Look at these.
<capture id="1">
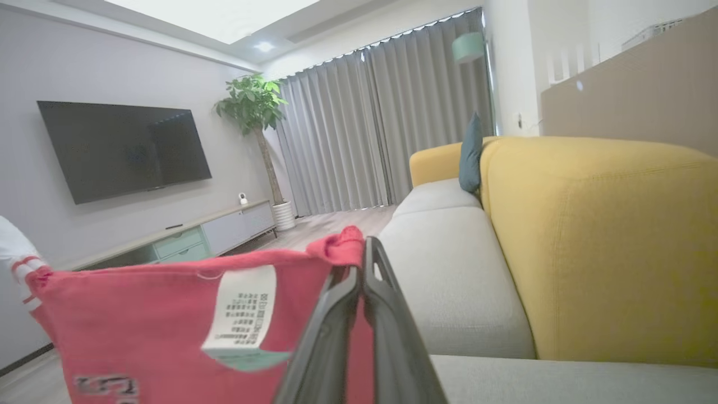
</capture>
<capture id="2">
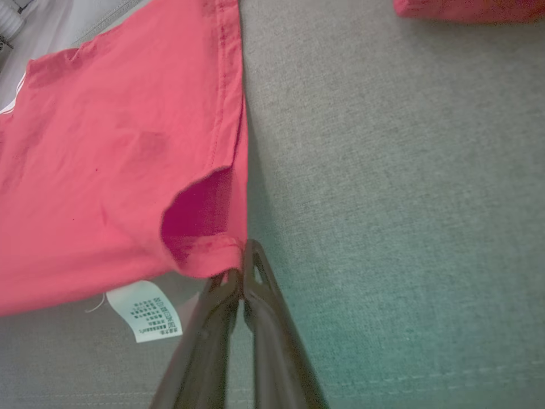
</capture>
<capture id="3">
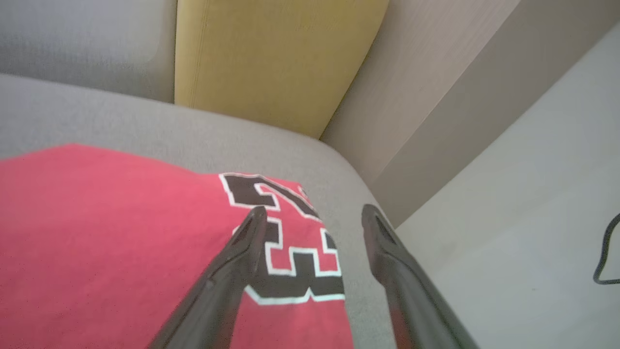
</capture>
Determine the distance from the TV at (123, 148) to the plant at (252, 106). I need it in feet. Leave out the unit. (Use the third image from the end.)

5.0

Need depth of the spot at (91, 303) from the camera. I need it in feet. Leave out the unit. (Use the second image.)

0.6

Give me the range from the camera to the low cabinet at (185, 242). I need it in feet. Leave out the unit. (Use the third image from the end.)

7.8

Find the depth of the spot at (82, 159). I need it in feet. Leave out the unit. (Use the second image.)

0.7

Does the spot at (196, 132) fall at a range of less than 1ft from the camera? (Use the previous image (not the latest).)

yep

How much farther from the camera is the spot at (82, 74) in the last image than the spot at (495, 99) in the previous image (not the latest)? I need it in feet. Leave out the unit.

0.7

